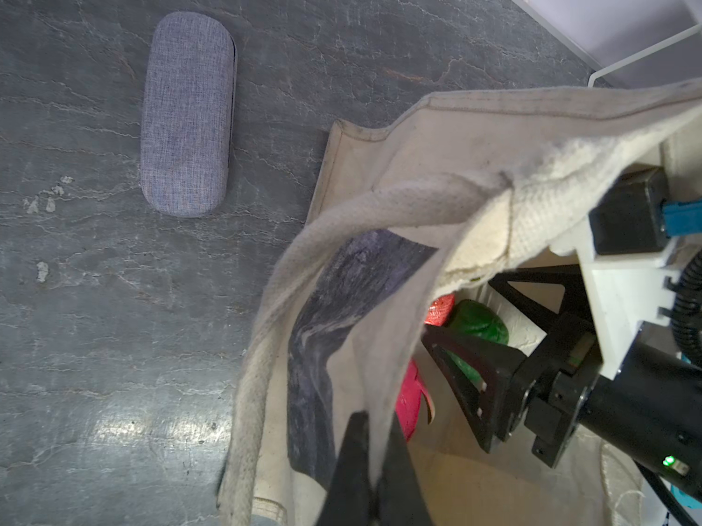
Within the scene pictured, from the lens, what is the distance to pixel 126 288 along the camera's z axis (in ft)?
0.89

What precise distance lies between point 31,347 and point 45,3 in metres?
0.25

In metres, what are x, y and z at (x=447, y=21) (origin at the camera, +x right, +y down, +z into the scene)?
(0.126, -0.294, 0.392)

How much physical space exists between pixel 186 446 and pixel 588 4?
747 millimetres

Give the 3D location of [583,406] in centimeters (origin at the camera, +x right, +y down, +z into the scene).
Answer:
(12.6, 7.3, 16.6)

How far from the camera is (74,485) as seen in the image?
26.0 cm

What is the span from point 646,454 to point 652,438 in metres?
0.01

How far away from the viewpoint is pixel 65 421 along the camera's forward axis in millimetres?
258

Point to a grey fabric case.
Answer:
[188,112]

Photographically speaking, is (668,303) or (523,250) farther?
(668,303)

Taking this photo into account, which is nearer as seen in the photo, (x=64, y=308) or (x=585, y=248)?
(x=585, y=248)

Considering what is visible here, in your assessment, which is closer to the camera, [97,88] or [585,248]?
[585,248]

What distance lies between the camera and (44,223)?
25.0 cm

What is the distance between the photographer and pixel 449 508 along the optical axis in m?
0.28

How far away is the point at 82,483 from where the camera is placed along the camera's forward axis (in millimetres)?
262

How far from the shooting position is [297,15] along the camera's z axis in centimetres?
32.0

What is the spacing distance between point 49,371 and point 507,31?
24.57 inches

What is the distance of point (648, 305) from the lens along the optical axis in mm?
145
